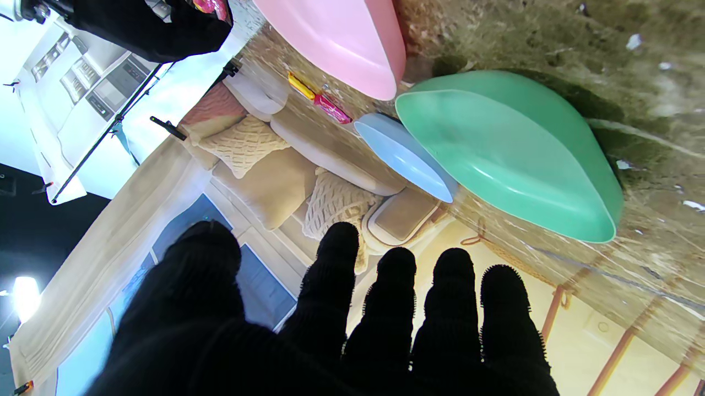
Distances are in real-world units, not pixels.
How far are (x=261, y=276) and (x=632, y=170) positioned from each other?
2.373 ft

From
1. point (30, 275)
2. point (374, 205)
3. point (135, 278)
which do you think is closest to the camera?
point (374, 205)

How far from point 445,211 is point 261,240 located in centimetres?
45.7

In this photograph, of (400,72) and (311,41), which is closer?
(400,72)

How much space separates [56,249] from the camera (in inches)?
107.93

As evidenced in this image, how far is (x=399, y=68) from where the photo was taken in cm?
16.7

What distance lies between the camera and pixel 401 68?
0.557 ft

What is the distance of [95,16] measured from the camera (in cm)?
28.4

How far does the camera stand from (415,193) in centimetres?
68.1

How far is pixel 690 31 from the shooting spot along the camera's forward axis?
0.078 meters

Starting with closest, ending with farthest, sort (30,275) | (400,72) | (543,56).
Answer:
(543,56) < (400,72) < (30,275)

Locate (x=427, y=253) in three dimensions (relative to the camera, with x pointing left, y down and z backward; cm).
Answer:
(-15.0, 10.3, -62.3)

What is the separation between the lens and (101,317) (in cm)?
82.1

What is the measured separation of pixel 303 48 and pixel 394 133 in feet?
0.367

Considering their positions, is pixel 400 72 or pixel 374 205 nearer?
pixel 400 72

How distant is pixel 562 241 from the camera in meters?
0.285

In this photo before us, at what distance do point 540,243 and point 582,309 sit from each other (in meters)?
0.258

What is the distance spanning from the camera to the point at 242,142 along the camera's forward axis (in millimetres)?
880

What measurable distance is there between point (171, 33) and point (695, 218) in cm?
44.0

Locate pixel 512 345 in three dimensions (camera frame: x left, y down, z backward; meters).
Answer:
(-0.051, 0.046, -0.096)

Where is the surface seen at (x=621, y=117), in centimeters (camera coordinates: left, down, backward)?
(-10.5, -3.4, -11.8)

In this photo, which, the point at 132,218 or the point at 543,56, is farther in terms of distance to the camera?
the point at 132,218

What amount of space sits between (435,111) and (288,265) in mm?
607
